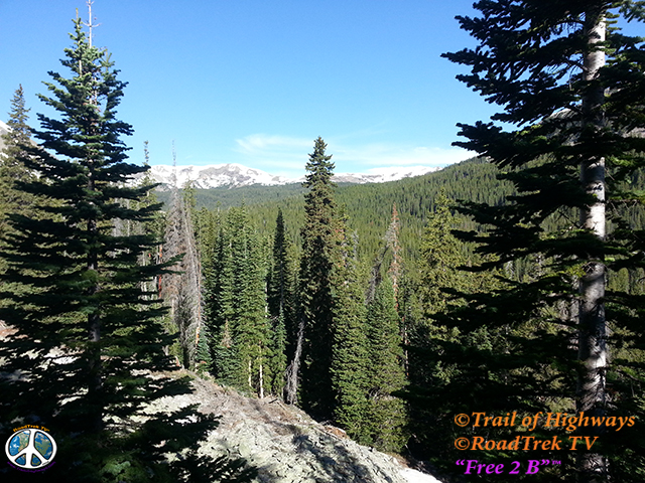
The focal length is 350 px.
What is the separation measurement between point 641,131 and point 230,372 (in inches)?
1255

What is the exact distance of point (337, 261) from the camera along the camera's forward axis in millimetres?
28141

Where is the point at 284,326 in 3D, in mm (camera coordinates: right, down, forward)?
(-3932, 8859, 36344)

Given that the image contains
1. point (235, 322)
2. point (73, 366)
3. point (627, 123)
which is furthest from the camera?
point (235, 322)

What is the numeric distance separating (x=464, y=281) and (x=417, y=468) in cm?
1371

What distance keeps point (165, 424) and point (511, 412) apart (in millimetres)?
6971

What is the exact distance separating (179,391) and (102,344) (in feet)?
6.94

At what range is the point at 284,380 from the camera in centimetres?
3312

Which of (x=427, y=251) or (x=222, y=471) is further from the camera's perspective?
(x=427, y=251)

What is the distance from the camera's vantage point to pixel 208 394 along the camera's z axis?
80.4 ft

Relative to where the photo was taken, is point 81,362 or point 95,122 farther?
point 95,122

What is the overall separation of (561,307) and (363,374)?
48.6 ft

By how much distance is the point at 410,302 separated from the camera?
34219 millimetres

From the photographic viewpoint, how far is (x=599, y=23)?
17.2ft

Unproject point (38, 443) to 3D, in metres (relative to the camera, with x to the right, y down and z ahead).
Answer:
(-5.11, 3.64, 6.29)

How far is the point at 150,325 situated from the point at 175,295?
30.6 meters

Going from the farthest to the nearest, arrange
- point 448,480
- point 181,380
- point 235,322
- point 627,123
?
point 235,322
point 448,480
point 181,380
point 627,123

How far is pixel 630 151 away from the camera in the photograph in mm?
4895

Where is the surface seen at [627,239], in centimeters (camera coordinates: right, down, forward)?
(448, -2, 513)

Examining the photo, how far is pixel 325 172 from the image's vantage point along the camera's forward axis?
1147 inches

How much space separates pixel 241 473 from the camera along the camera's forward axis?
25.7ft

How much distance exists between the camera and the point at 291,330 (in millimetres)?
38906

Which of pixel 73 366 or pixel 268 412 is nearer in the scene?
pixel 73 366
